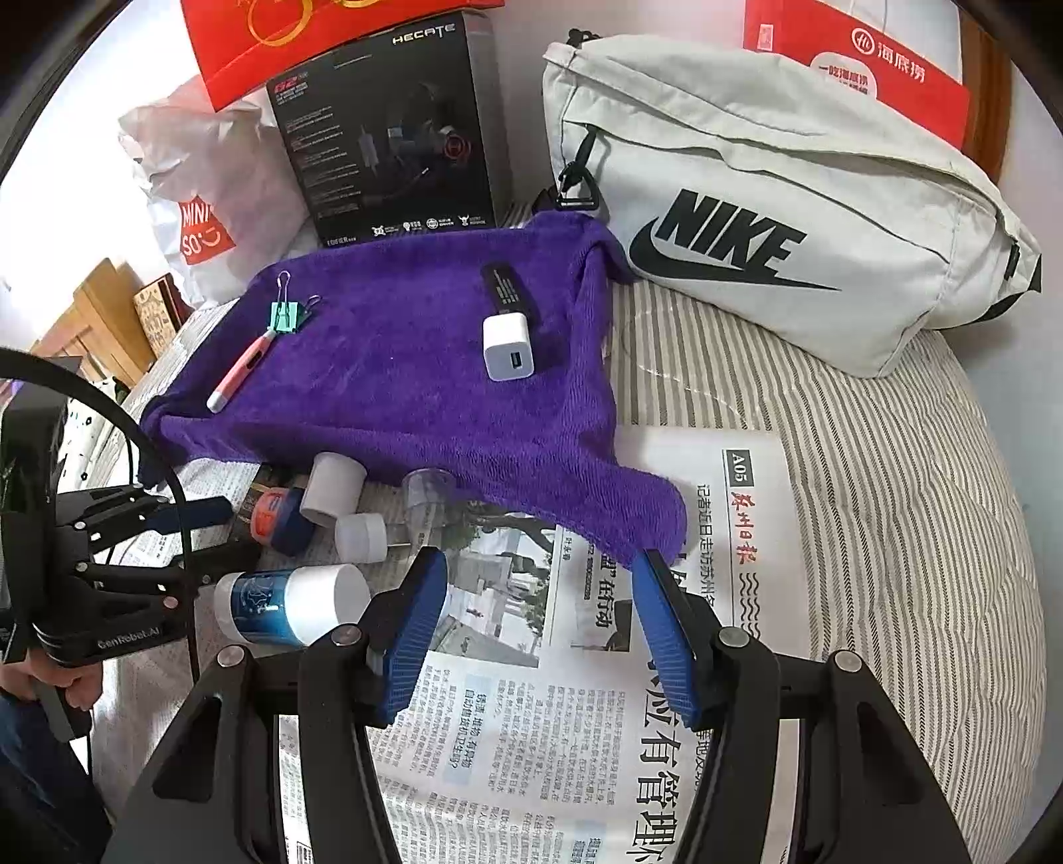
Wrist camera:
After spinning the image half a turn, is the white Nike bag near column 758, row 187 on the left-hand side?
Yes.
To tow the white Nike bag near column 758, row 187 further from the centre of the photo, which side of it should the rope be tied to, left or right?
Right.
